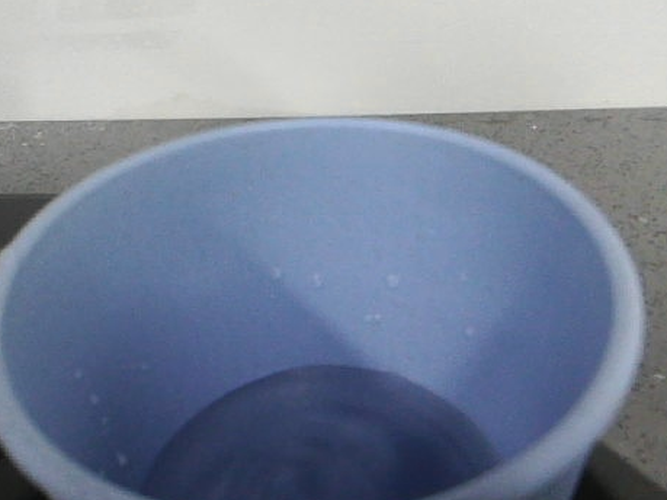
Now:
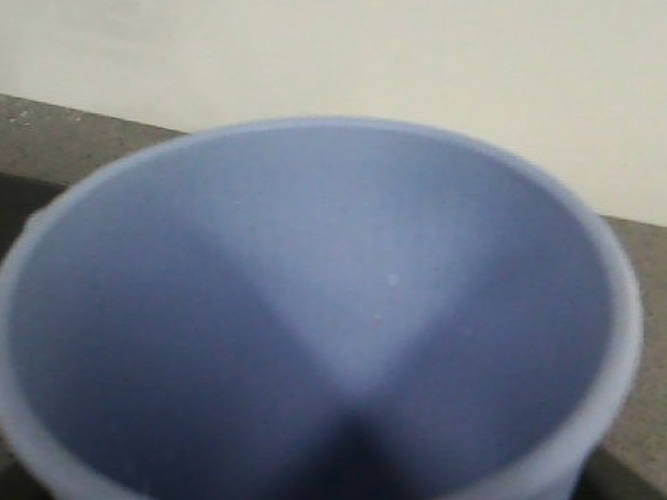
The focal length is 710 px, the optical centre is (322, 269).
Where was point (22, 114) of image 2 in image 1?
[36, 135]
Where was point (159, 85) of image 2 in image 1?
[188, 64]
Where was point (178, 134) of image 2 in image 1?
[222, 122]
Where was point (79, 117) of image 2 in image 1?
[103, 127]
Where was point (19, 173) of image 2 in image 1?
[37, 195]
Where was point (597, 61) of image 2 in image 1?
out of view
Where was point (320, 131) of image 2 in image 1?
moved
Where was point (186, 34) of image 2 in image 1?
out of view
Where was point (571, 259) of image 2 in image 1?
moved
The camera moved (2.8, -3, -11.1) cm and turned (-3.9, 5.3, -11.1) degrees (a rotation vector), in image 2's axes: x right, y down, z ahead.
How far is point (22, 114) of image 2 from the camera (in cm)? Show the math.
Match in image 1: (36, 135)
Lens distortion: small
Without the rotation = (36, 135) rotated by (3.9, -5.3, 11.1) degrees = (-11, 15)
Disparity in y = 15 - 114 = -99 px
Pixels from centre = 15 - 269 = -254 px
Depth = (focal length · move down - pixels from centre · move ahead) / disparity = (710 · (-3) - (-254) · (-11.1)) / (-99) = (-2130 - 2819.4) / (-99) = -4949.4 / (-99) = 50.0 cm
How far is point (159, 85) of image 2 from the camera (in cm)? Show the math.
Match in image 1: (188, 64)
Lens distortion: small
Without the rotation = (188, 64) rotated by (3.9, -5.3, 11.1) degrees = (164, -24)
Disparity in y = -24 - 85 = -109 px
Pixels from centre = -24 - 269 = -293 px
Depth = (focal length · move down - pixels from centre · move ahead) / disparity = (710 · (-3) - (-293) · (-11.1)) / (-109) = (-2130 - 3252.3) / (-109) = -5382.3 / (-109) = 49.4 cm
